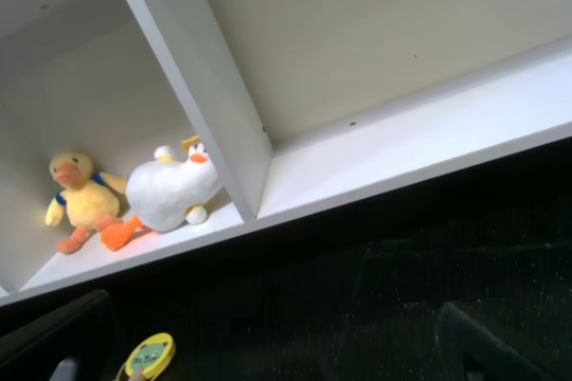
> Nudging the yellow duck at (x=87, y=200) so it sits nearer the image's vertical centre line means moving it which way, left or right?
Right.
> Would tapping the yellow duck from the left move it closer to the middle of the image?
Yes.
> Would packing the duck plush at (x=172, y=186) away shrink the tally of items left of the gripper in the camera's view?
Yes.
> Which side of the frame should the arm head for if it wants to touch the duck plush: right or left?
Left.
